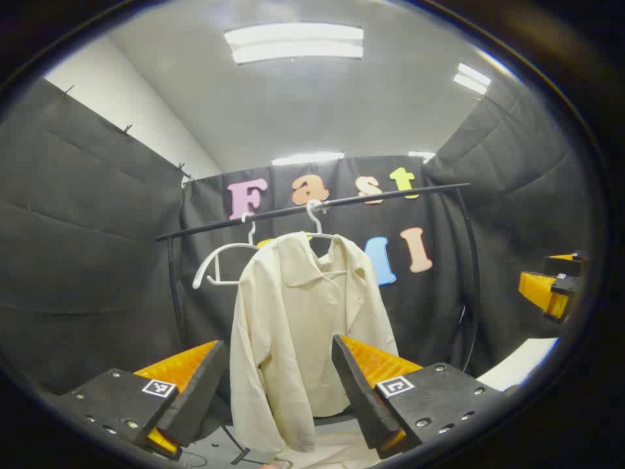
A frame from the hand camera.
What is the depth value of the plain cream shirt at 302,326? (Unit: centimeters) Roughly 37.2 centimeters
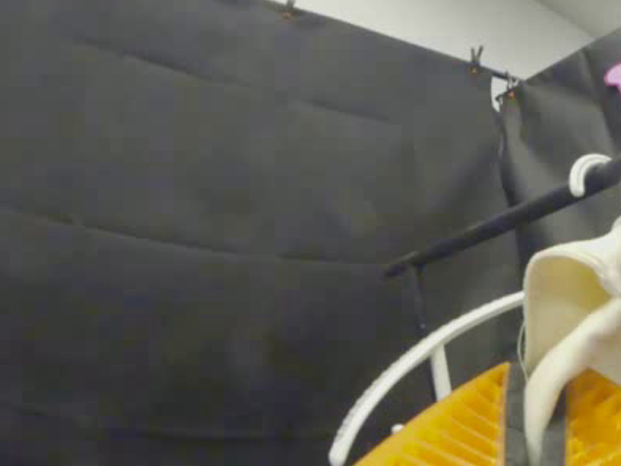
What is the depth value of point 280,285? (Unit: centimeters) Roughly 96.8 centimeters
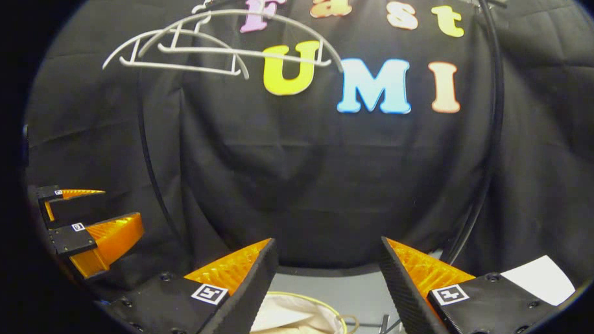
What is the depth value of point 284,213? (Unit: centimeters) Roughly 98.7 centimeters
